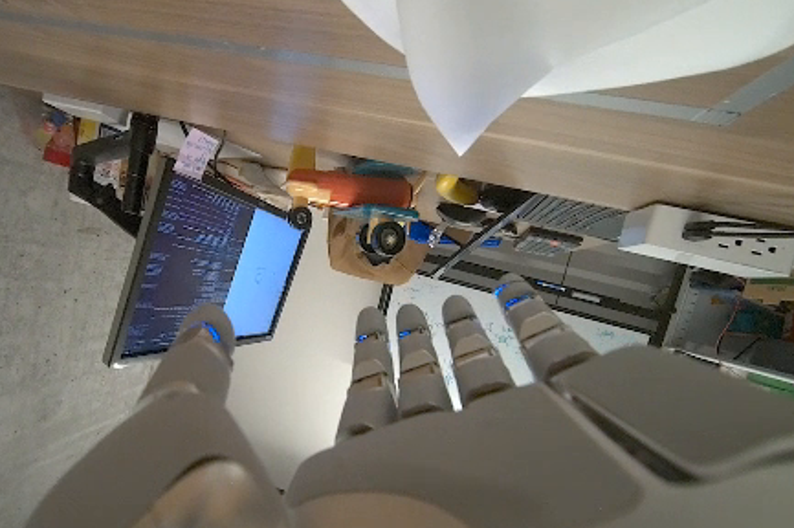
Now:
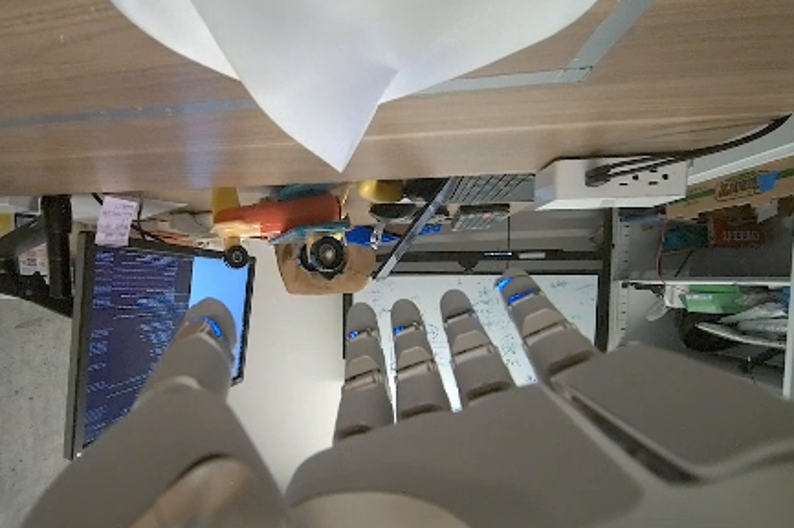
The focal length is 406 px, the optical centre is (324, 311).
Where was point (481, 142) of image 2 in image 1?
[585, 164]
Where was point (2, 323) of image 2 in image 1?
[66, 224]
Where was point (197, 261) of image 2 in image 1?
[257, 213]
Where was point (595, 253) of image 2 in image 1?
[653, 313]
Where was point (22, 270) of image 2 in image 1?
[97, 179]
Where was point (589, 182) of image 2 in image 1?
[686, 235]
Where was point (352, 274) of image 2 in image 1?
[398, 266]
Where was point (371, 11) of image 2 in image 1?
[557, 0]
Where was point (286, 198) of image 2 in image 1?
[362, 174]
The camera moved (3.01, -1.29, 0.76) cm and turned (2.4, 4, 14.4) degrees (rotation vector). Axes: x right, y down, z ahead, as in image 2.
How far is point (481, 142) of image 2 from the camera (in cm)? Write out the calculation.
Same point in image 1: (585, 164)
Lens distortion: small, but non-square pixels can throw off triangulation
Depth by eye ≈ 42.3 cm
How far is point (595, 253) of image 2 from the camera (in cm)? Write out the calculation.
Same point in image 1: (653, 313)
Lens distortion: small
Corrected for the turn = (653, 313) rotated by (-2.4, -4, -14.4) degrees = (601, 255)
Shift in x = 601 - 595 = 6 px, too small to triangulate
Depth by eye ≈ 188.5 cm
